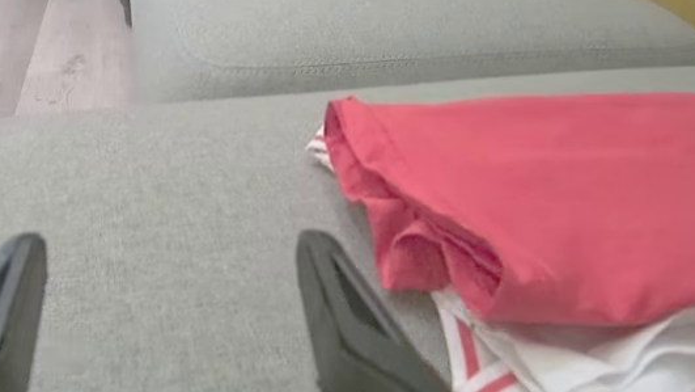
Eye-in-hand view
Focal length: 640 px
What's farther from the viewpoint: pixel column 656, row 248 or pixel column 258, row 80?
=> I'd go with pixel column 258, row 80.
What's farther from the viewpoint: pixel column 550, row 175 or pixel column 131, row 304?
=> I'd go with pixel column 550, row 175.
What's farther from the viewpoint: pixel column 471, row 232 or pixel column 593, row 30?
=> I'd go with pixel column 593, row 30.
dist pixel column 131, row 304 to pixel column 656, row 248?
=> It's about 16.2 cm.
